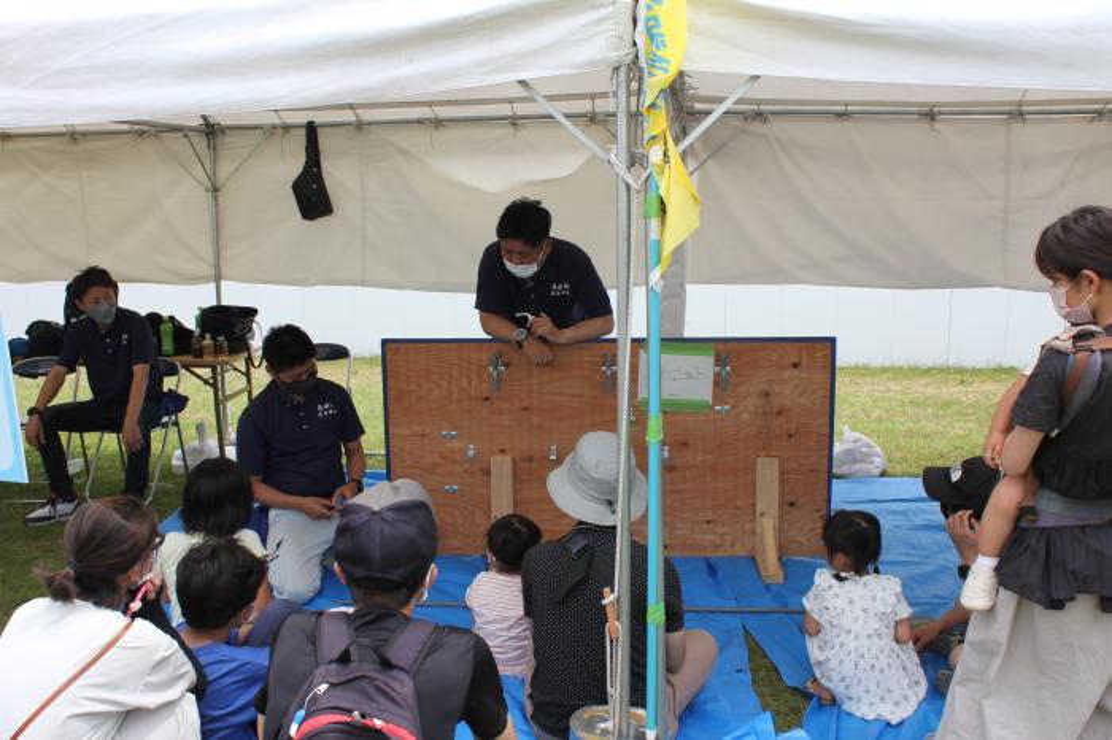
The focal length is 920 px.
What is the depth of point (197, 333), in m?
5.48
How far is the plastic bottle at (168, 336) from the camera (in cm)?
546.5
